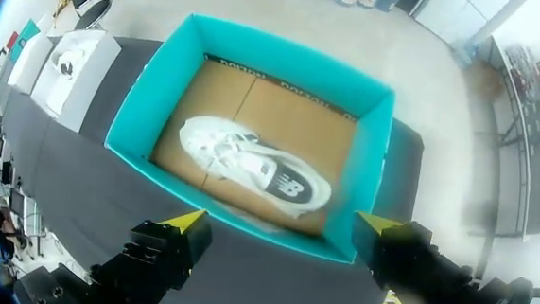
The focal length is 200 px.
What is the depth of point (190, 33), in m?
0.32
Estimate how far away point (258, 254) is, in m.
0.35
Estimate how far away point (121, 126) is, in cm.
24.4
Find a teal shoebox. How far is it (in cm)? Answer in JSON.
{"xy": [324, 78], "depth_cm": 35.1}
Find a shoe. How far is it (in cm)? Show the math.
Location: (224, 148)
Edges: (243, 186), (265, 143)
Apparent span = sqrt((265 - 243)^2 + (186 - 143)^2) = 48 px
Real span: about 7.5 cm
Depth = focal length * real span / apparent span = 200 * 7.5 / 48 = 31.2 cm
